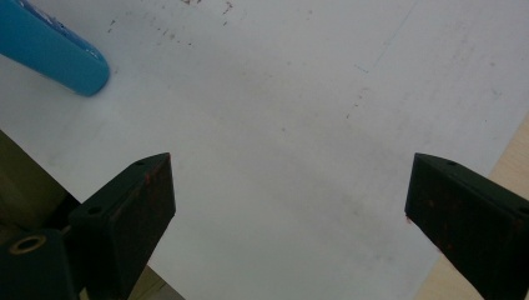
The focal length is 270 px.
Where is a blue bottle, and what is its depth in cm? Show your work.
Position in the image: (39, 43)
Edge pixels: (38, 71), (62, 24)
Size in the image = √((62 - 38)² + (71 - 24)²) = 53 px
Actual size ≈ 5.0 cm
Depth = focal length · actual size / size in the image = 270 · 5.0 / 53 = 25.5 cm
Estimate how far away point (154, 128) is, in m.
0.280
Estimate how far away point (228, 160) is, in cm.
26.1
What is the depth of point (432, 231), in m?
0.085
